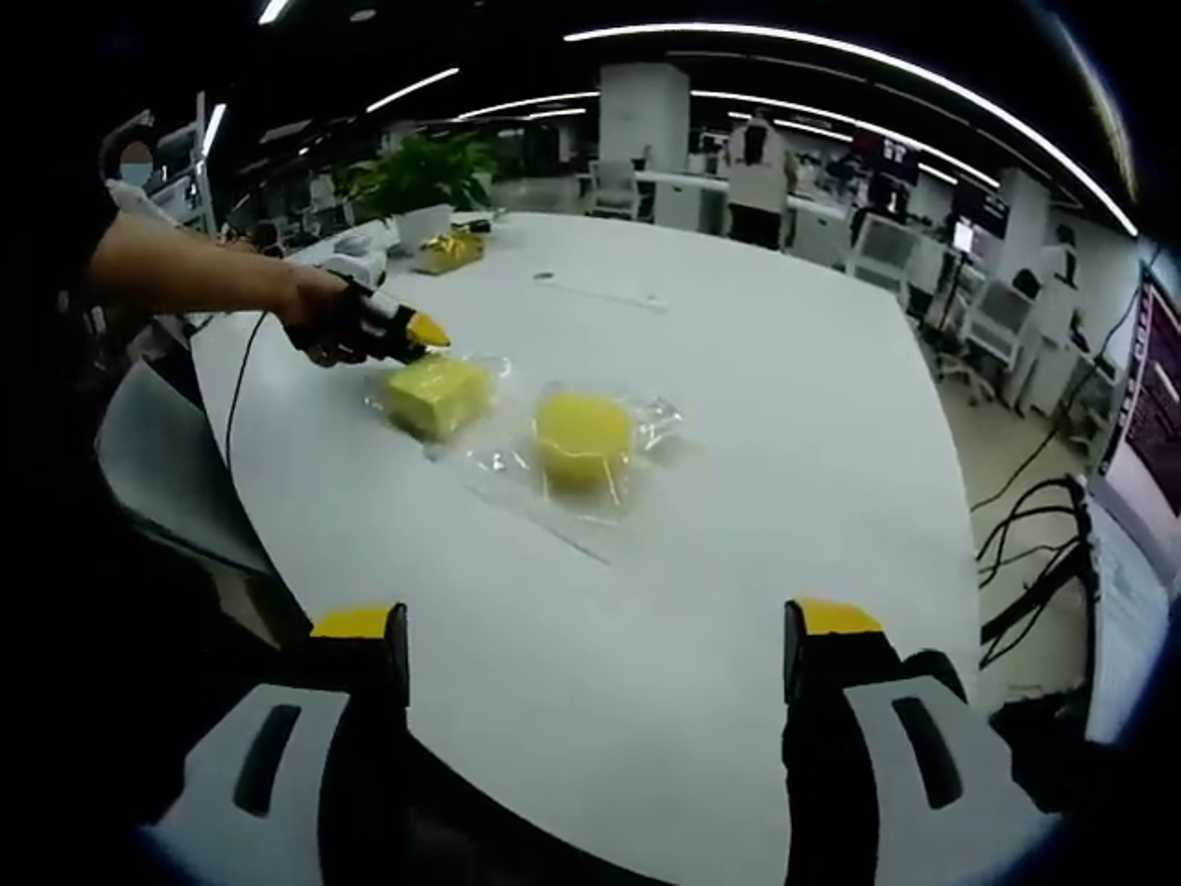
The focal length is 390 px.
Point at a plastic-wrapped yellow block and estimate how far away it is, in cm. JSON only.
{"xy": [436, 395], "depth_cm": 32.8}
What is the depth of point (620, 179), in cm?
285.0
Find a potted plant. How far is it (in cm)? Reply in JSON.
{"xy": [412, 185], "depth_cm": 70.4}
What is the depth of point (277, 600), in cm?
20.8
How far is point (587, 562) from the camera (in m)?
0.255
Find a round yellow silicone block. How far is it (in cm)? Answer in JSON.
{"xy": [580, 429], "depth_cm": 29.7}
